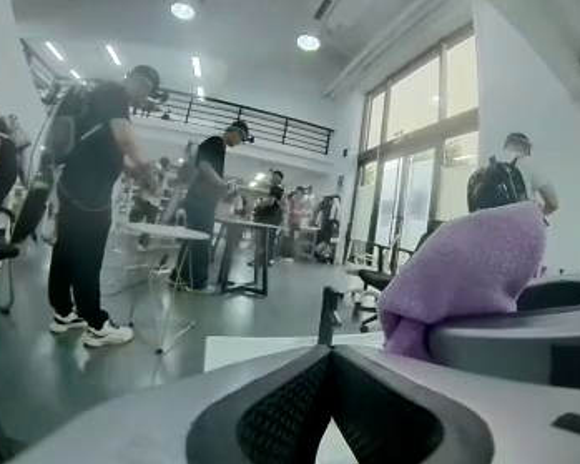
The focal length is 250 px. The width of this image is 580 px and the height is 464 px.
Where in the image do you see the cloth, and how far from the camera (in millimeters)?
(461, 273), 97 millimeters

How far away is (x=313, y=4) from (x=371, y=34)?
1298 millimetres

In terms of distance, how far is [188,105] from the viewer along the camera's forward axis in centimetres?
541.8

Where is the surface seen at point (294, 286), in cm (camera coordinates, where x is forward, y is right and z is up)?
(314.4, 5.6, -69.6)

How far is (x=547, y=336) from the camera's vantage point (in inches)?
2.37

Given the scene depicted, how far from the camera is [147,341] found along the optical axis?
4.336 feet

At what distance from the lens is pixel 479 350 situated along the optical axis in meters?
0.08

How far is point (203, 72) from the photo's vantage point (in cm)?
537.4

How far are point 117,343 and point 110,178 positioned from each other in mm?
873

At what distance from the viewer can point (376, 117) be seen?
5.03 m

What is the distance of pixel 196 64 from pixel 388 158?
5044mm

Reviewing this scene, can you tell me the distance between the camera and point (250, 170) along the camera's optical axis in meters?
5.75

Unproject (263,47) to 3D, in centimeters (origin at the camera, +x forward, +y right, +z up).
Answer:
(501.9, -72.3, 425.5)

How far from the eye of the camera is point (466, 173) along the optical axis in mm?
2824

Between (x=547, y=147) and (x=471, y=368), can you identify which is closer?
(x=471, y=368)

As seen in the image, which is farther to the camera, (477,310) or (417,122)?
(417,122)

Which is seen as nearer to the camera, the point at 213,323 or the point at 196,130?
the point at 213,323

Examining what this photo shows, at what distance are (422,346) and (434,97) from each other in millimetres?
4660
